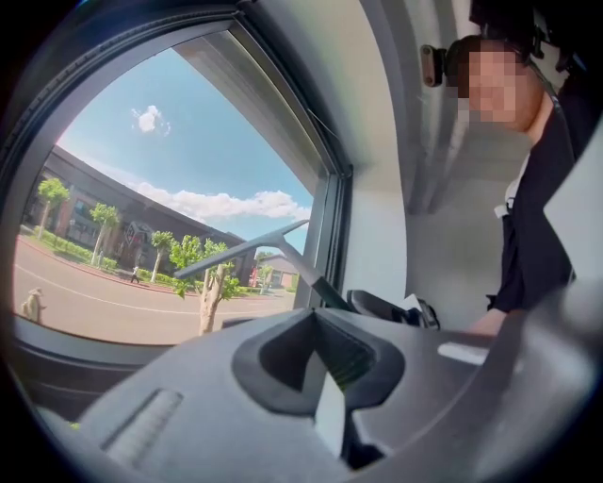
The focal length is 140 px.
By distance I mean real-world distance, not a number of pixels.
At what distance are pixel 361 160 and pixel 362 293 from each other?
2.443 feet

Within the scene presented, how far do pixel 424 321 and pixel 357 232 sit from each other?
485mm

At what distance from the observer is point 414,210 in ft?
4.352

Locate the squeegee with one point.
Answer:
[268, 241]

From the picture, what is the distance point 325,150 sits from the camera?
0.521m

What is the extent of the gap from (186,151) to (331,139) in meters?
0.499

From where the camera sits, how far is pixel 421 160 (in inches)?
29.55

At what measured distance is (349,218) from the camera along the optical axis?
25.07 inches

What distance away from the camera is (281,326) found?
0.246 ft

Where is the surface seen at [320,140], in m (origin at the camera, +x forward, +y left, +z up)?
(0.474, -0.049, 0.375)

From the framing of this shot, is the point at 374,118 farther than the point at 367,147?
No

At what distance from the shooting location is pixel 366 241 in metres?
0.570

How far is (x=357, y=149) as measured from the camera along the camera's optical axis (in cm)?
61.5

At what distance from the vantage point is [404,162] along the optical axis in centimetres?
81.9

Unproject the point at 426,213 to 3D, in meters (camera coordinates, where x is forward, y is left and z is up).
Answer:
(1.293, -1.299, 0.285)

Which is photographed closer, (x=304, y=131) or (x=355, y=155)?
(x=304, y=131)

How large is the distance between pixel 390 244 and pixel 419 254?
3.540 ft
